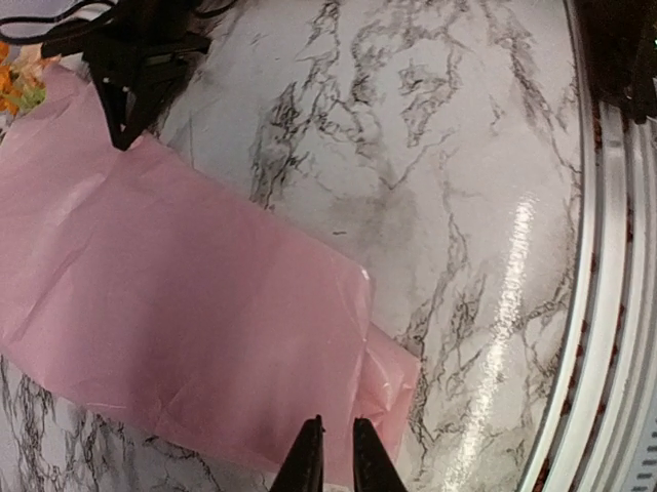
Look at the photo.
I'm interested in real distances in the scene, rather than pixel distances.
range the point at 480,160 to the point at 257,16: 0.230 meters
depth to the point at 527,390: 0.173 meters
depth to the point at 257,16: 0.256 meters
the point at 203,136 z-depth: 0.238 meters
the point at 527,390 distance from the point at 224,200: 0.227 meters
